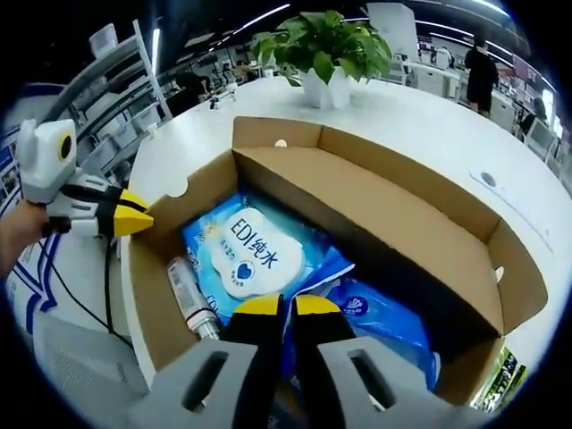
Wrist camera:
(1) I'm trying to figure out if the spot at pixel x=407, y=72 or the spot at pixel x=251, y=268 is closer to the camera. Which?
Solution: The spot at pixel x=251, y=268
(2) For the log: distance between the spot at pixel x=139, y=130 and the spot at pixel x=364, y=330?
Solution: 2.371 m
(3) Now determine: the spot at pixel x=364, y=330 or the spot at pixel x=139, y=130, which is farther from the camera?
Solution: The spot at pixel x=139, y=130
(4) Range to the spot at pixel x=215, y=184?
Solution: 0.206 m
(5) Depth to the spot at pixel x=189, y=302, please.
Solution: 0.148 m
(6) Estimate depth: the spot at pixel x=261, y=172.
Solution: 0.171 m
